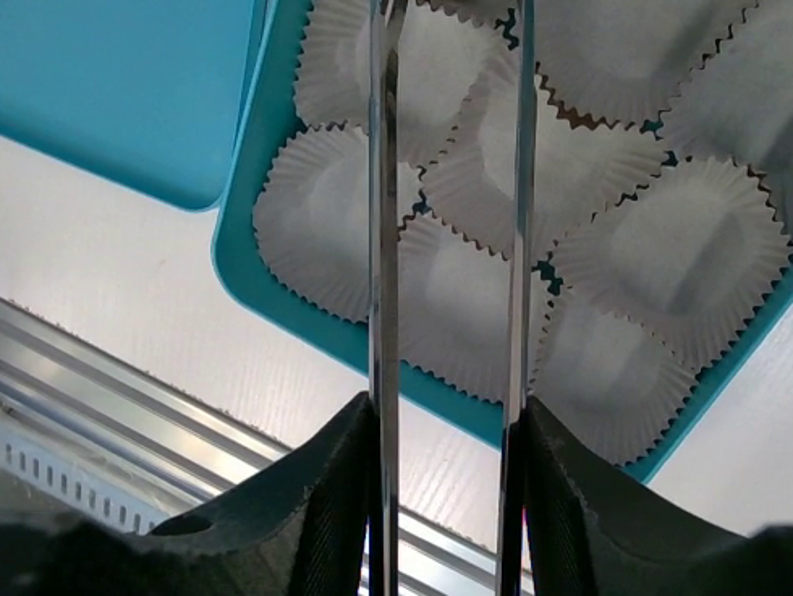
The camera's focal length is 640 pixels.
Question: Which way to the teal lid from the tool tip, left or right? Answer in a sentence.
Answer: It's left for the teal lid.

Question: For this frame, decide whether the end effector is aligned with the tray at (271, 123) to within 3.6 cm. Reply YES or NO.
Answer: NO.

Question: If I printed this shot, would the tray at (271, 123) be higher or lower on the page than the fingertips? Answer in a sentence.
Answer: In the shot, the tray at (271, 123) appears higher than the fingertips.

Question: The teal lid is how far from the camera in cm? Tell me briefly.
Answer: About 28.2 cm.

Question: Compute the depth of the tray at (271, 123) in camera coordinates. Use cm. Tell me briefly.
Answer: About 23.3 cm from the camera.

